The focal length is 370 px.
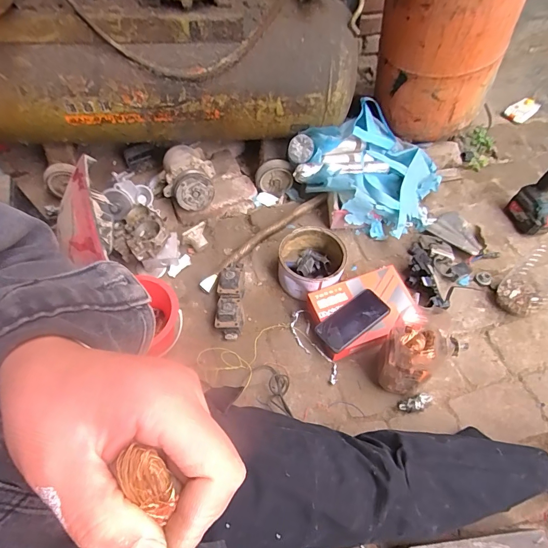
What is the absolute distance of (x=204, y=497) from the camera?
0.128m

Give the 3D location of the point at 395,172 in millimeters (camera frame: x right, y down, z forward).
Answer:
(324, -262, 1054)

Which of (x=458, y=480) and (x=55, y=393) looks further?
(x=458, y=480)

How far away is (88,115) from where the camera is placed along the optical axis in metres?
0.869

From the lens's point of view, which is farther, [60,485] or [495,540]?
[495,540]

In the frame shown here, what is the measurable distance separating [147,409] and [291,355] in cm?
69.1

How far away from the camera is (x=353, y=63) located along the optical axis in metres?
0.940

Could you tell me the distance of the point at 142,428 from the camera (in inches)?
5.23

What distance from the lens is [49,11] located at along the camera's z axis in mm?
772

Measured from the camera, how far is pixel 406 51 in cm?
99.4

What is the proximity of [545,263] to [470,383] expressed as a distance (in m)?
0.404

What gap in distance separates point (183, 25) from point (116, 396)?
0.863 metres

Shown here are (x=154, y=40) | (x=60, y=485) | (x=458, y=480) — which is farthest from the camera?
(x=154, y=40)

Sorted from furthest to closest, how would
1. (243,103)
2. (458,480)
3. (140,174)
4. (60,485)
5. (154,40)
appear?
1. (140,174)
2. (243,103)
3. (154,40)
4. (458,480)
5. (60,485)

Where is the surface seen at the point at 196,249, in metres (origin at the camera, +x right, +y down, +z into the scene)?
(-0.200, -0.058, 0.967)

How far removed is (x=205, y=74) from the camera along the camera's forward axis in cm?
84.5

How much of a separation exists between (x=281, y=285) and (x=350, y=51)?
0.538m

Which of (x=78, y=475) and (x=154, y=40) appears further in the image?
(x=154, y=40)

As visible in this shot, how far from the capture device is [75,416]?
0.140 metres

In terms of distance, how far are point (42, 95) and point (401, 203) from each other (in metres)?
0.855

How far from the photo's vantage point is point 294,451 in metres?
0.461

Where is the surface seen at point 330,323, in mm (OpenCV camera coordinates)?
(118, 106, 779)

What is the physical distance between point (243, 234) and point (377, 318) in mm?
414
